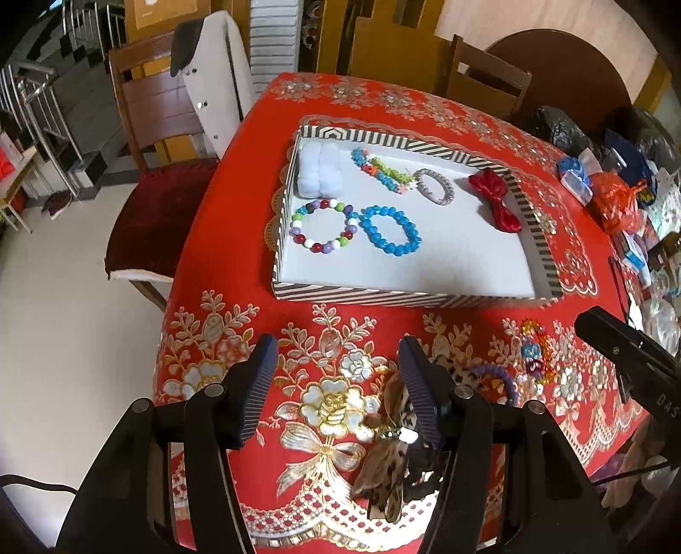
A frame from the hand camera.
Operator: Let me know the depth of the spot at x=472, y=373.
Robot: 0.213 m
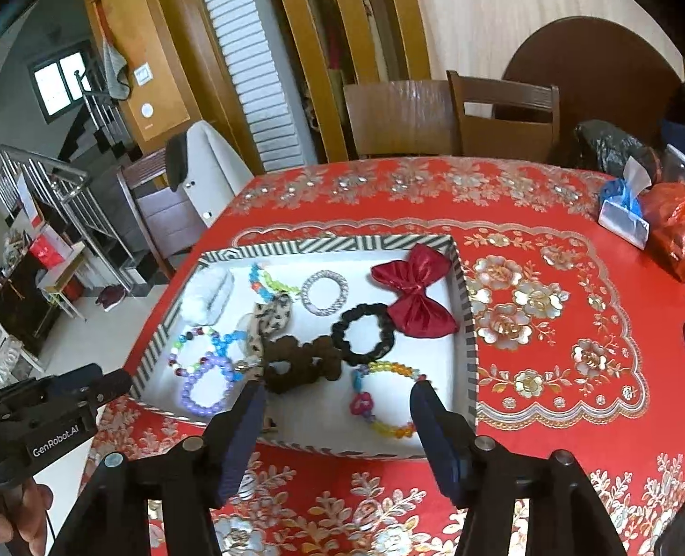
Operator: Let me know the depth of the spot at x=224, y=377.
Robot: 0.263 m
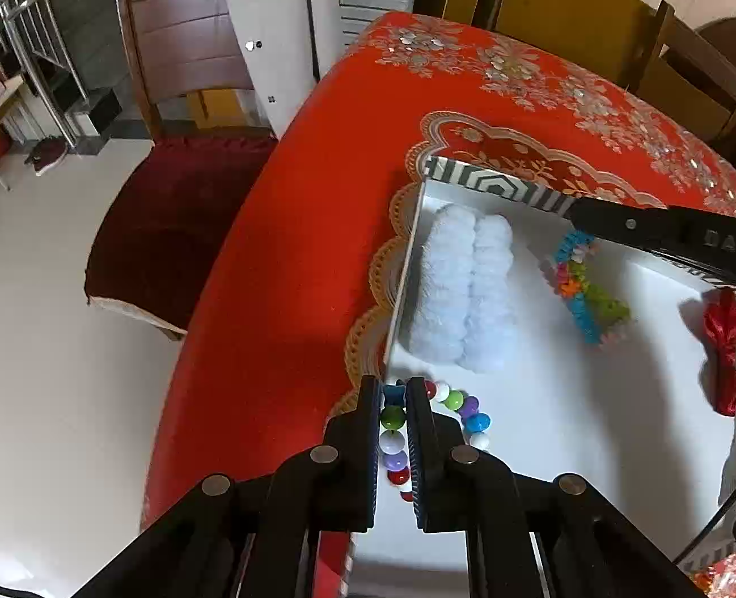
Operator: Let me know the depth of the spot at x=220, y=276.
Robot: 0.188 m
